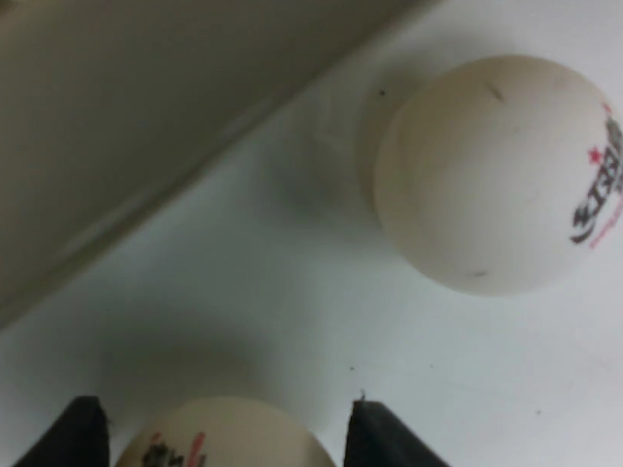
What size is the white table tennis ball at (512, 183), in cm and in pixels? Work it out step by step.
True size ≈ 3.6 cm
Edges: (420, 91), (585, 256)
Size in pixels = √((585 − 420)² + (256 − 91)²) = 233 px
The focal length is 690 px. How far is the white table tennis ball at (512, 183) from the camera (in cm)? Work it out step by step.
Distance from the camera = focal length × true size / size in pixels = 690 × 3.6 / 233 = 10.7 cm
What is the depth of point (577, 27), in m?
0.142
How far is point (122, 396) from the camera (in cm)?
12.9
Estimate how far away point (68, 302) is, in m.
0.129
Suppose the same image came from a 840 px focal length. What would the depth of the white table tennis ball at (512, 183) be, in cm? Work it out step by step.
Distance from the camera = focal length × true size / size in pixels = 840 × 3.6 / 233 = 13.0 cm
